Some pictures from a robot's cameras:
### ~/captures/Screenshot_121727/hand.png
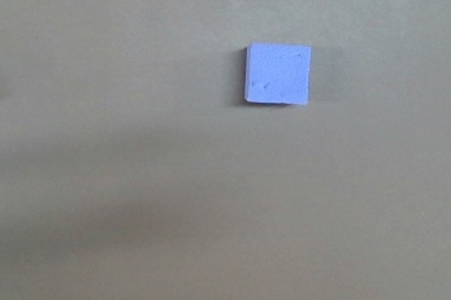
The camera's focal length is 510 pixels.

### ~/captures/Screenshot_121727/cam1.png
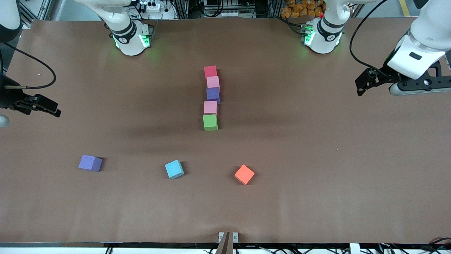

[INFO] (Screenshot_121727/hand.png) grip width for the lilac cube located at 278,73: 0.066 m.
